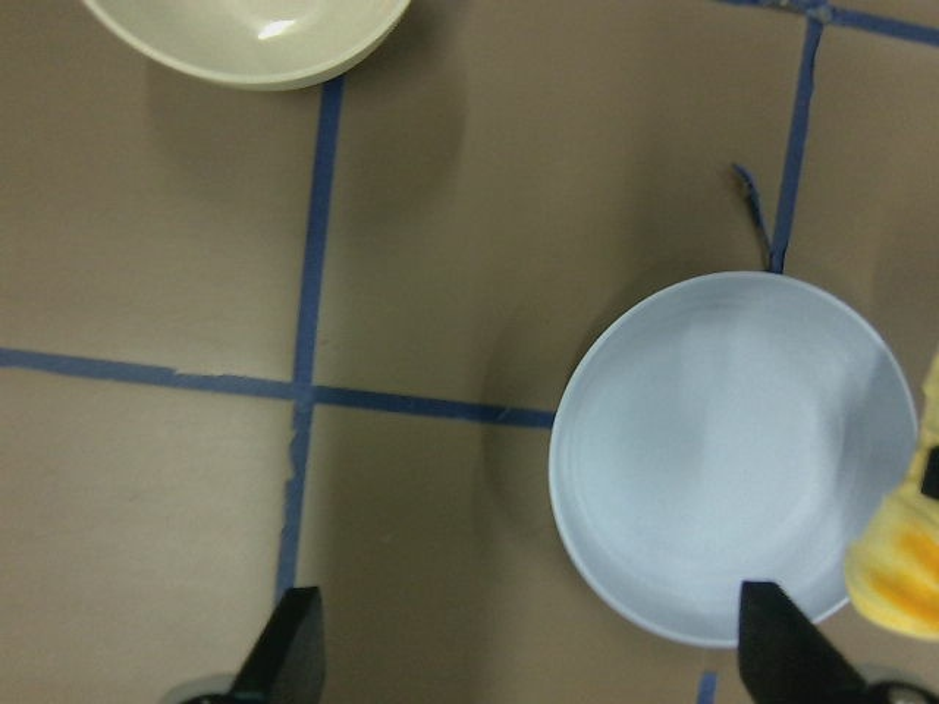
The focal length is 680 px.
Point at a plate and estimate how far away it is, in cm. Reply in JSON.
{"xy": [732, 456], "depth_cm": 37.3}
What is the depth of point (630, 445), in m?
0.366
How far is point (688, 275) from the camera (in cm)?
36.6
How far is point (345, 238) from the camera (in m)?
0.346
